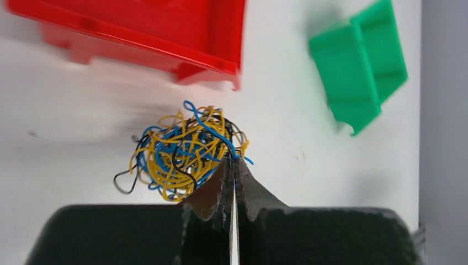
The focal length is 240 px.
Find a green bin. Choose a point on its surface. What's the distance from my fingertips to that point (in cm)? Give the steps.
Where the fingertips would meet: pixel (234, 165), depth ≈ 14.9 cm
Green bin: pixel (356, 52), depth ≈ 31.4 cm
Forward = object depth - fingertip depth = 31.4 - 14.9 = 16.5 cm
Right of the fingertips ≈ 15.9 cm
Down from the fingertips ≈ -12.7 cm
Straight-line distance = sqrt(forward^2 + right^2 + down^2) = sqrt(16.5^2 + 15.9^2 + (-12.7)^2) = 26.2 cm
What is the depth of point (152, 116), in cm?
23.3
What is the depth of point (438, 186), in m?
0.649
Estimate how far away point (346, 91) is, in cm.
36.4
